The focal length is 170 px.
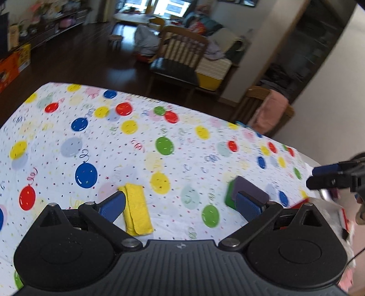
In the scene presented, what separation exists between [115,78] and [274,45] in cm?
193.2

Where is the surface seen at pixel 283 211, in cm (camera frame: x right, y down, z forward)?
(6.1, 3.6, 8.4)

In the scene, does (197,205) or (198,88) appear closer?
(197,205)

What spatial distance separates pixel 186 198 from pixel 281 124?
107.5cm

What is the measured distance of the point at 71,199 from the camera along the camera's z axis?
0.795ft

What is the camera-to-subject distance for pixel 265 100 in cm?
95.7

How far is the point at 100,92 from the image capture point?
423 mm

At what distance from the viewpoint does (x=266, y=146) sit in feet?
1.797

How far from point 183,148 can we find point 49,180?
30.3cm

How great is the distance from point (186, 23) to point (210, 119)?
3875 mm

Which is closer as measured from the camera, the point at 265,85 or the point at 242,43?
the point at 242,43

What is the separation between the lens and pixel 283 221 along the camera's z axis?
78 mm

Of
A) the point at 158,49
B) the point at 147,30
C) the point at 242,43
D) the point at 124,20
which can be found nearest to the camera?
the point at 158,49

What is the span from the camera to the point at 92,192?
26.6 centimetres

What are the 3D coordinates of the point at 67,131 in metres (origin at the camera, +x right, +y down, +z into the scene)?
(-0.253, -0.045, 0.316)

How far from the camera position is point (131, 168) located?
32.5 cm

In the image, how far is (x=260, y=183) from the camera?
0.429 metres

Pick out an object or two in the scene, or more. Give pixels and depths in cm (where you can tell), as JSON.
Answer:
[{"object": "green underside", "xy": [230, 196]}, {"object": "yellow folded cloth", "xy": [136, 209], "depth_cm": 26.0}, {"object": "balloon-print tablecloth", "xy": [95, 141], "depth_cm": 33.1}]
